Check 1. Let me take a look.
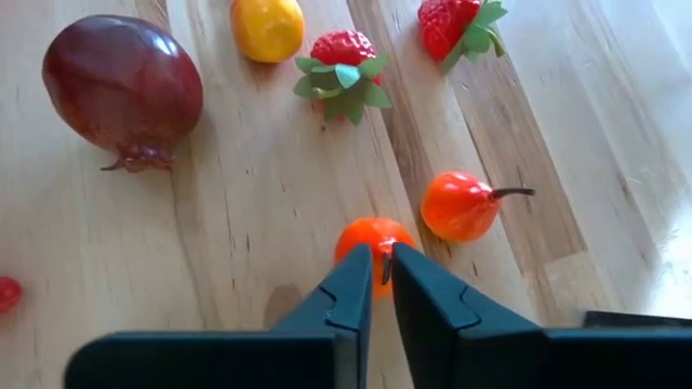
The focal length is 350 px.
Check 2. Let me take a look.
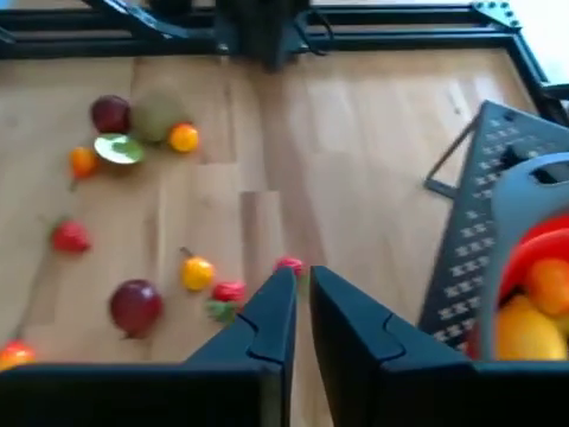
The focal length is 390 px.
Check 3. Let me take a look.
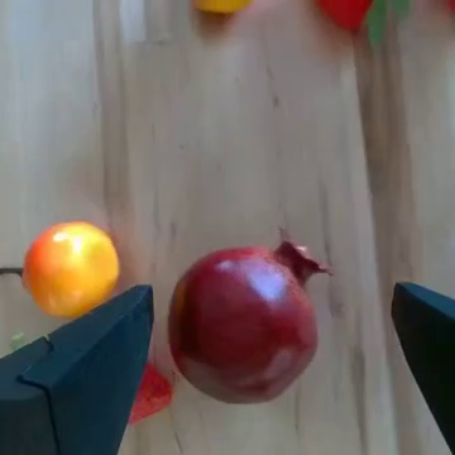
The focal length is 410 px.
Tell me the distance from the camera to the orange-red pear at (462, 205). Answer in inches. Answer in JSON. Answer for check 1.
{"answer_in": 5.7}

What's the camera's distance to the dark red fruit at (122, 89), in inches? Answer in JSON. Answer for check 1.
{"answer_in": 4.3}

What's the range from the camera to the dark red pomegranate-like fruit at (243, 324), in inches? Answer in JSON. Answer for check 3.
{"answer_in": 4.2}

